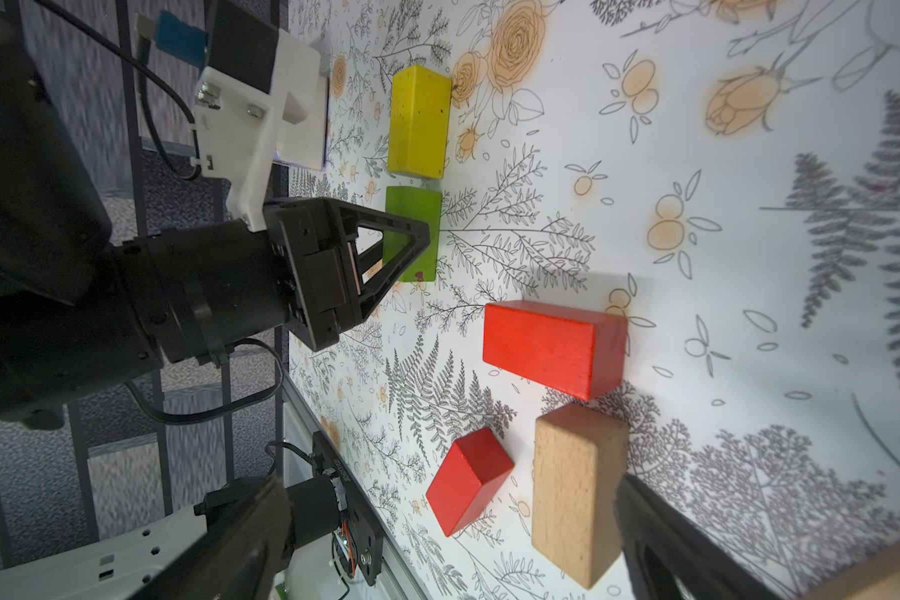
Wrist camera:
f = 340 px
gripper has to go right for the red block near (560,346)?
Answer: yes
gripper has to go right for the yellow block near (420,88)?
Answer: no
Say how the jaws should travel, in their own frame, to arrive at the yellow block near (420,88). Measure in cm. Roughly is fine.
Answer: left by 2 cm; up by 11 cm; forward by 18 cm
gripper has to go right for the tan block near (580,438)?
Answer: yes
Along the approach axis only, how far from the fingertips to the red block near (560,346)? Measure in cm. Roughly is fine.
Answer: 5 cm
